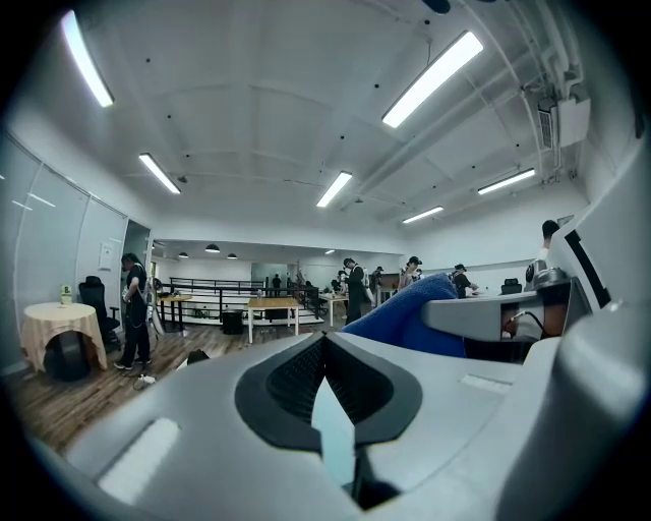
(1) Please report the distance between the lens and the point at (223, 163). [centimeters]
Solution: 261.9 cm
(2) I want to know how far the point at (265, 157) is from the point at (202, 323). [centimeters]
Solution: 399.5 cm
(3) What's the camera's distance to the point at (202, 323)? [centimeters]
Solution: 294.0 cm
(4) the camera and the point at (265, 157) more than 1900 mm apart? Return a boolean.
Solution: true
